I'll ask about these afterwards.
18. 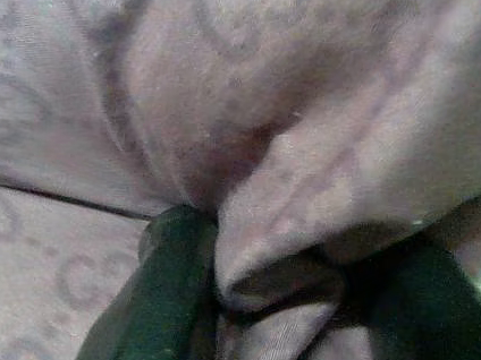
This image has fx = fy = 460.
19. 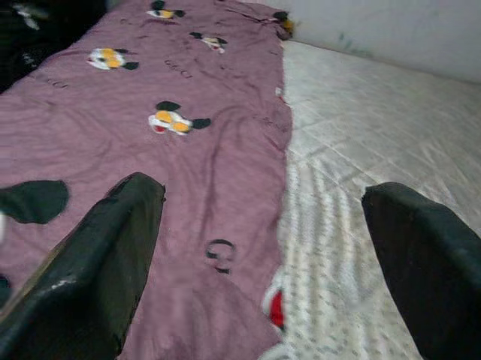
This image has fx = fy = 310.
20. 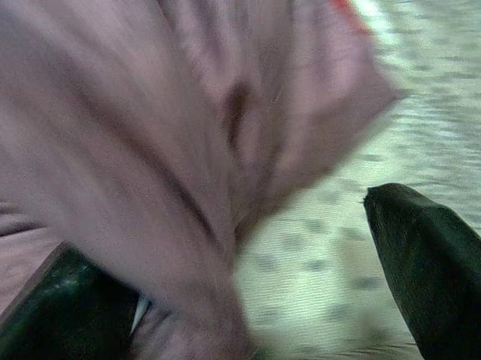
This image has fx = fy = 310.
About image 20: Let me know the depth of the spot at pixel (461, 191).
5.6 inches
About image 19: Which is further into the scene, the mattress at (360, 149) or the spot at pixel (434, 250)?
The mattress at (360, 149)
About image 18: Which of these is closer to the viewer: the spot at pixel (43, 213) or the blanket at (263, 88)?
The blanket at (263, 88)
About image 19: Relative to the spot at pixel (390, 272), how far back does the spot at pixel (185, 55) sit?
32.0 inches
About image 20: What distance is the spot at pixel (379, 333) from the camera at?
4.3 inches
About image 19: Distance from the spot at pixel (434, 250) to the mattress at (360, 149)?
29.1 inches
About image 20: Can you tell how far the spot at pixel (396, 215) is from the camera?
3.2 inches
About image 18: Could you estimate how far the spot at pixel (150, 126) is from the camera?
3.0 inches
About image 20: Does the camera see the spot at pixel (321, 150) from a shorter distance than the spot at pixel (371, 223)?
No
